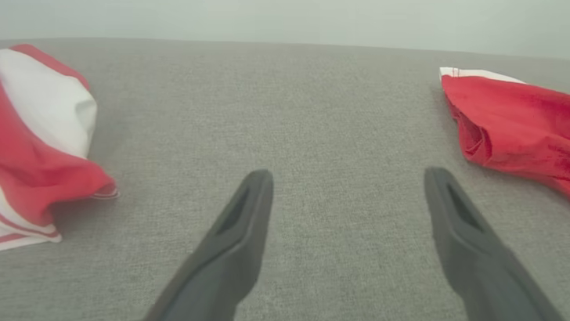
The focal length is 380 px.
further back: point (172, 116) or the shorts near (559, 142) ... point (172, 116)
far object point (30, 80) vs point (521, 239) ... point (30, 80)
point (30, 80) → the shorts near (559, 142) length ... 340 millimetres
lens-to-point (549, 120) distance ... 267 millimetres
